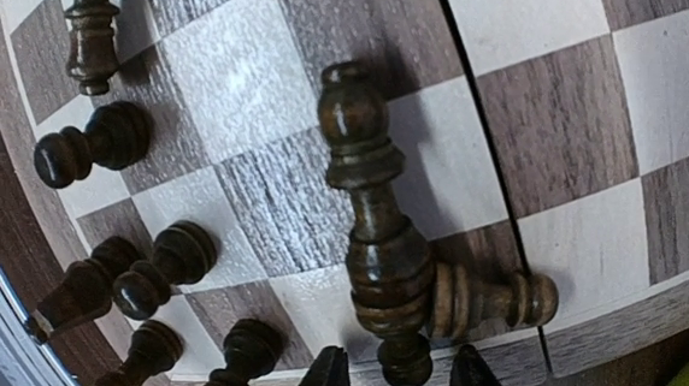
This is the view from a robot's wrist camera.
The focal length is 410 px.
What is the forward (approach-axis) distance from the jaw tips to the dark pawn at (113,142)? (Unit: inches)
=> 0.3 in.
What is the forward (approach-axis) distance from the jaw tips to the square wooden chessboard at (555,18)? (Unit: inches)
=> 0.4 in.
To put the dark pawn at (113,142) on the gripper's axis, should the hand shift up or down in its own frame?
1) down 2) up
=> 2)
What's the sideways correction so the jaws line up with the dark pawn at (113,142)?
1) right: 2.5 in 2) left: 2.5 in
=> 2)
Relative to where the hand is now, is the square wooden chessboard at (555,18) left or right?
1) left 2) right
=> 2)
